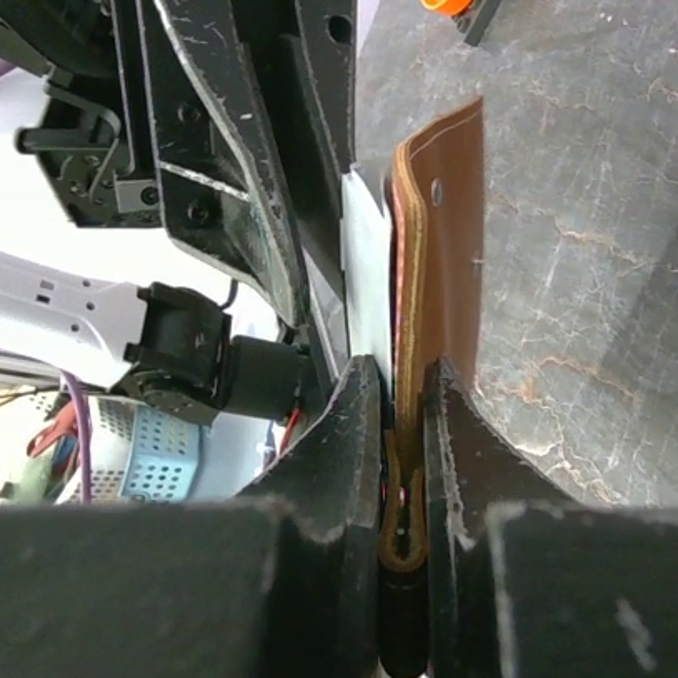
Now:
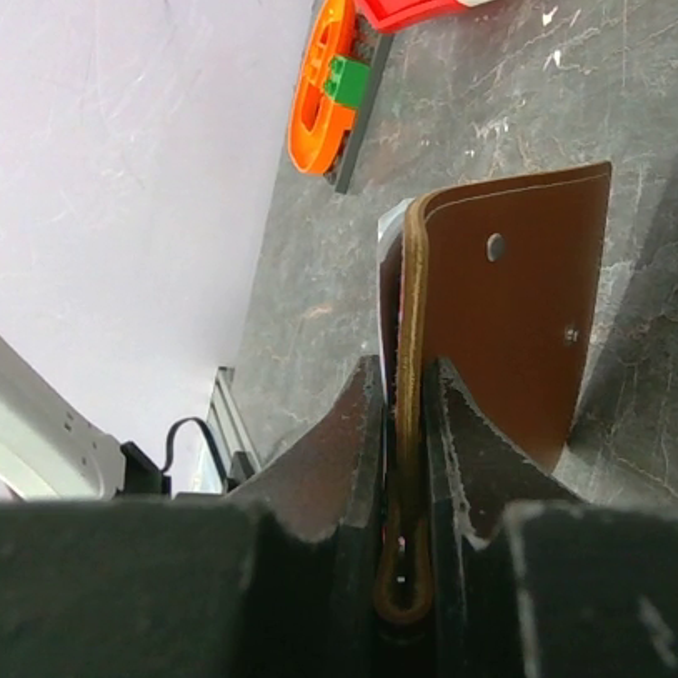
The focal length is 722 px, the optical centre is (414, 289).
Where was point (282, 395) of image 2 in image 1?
hidden
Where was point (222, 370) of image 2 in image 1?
hidden
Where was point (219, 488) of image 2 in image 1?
[273, 325]
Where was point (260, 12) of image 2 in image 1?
out of view
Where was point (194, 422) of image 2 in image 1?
hidden
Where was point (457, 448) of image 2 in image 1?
on the gripper
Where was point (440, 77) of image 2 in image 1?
out of view
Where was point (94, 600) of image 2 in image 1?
on the gripper
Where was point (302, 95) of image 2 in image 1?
out of view
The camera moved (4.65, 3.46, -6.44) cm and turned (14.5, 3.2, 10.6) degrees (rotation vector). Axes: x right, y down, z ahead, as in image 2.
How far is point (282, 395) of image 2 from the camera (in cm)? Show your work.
Same point in image 1: hidden, so can't triangulate
Depth by eye ≈ 60.8 cm
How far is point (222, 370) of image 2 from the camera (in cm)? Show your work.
Same point in image 1: hidden, so can't triangulate
Depth by eye ≈ 87.4 cm
